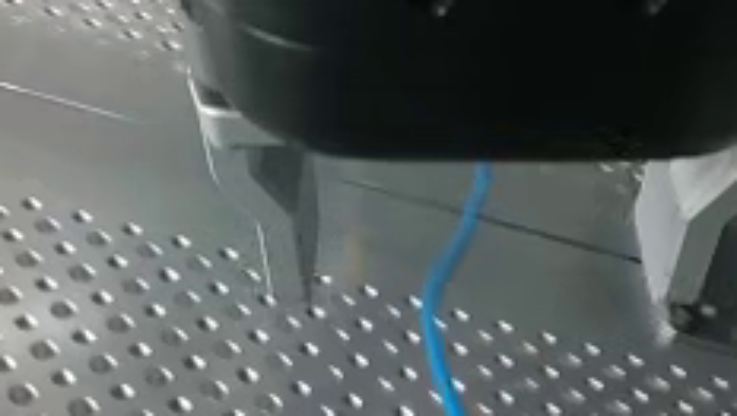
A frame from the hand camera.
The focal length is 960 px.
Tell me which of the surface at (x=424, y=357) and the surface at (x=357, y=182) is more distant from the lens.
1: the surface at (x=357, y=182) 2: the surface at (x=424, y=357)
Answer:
1
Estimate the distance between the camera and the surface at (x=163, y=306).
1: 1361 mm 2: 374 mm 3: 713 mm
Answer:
2
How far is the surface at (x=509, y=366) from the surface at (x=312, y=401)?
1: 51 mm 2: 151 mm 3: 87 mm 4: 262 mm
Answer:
3
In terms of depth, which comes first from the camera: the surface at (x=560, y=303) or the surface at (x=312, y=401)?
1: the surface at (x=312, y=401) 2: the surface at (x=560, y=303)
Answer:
1
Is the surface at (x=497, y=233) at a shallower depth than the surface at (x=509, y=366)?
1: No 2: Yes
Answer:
1
